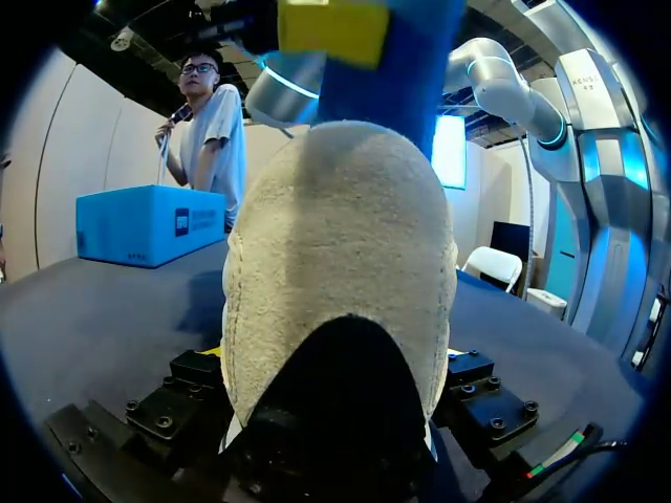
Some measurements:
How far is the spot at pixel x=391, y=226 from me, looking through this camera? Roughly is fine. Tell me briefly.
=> The depth is 6 centimetres.
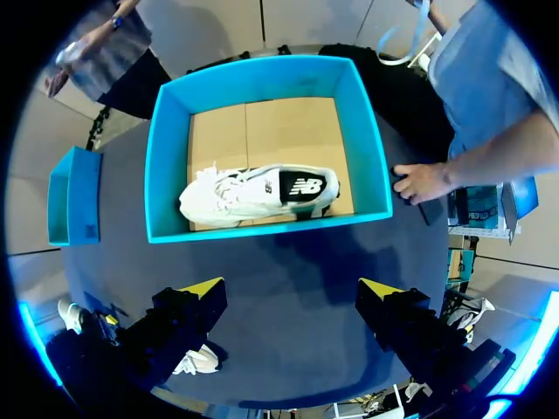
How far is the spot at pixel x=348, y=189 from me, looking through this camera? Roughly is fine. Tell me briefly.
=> The depth is 37 centimetres.
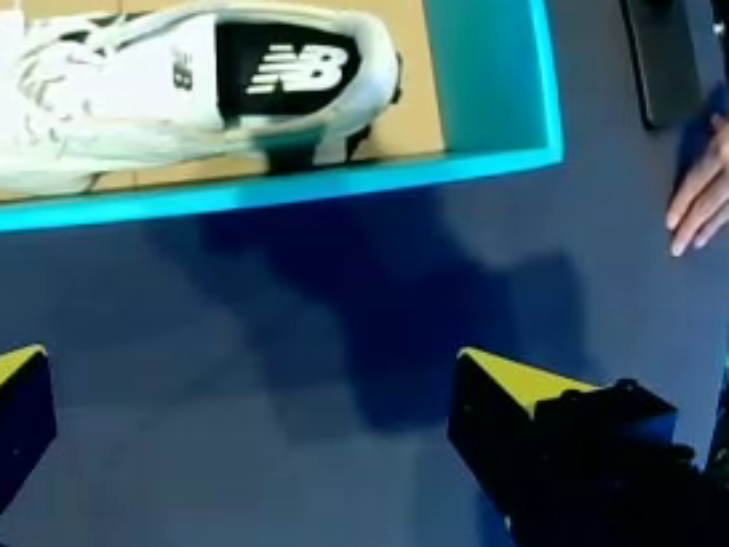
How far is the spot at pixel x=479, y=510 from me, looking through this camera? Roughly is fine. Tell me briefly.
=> The depth is 46 centimetres.
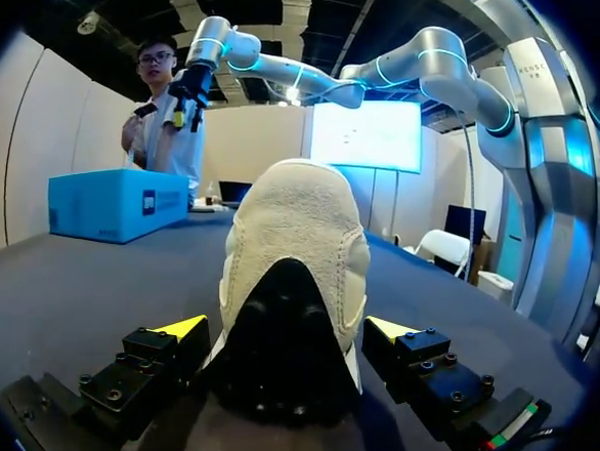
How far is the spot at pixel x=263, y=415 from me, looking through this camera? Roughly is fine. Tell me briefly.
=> The depth is 7 centimetres.
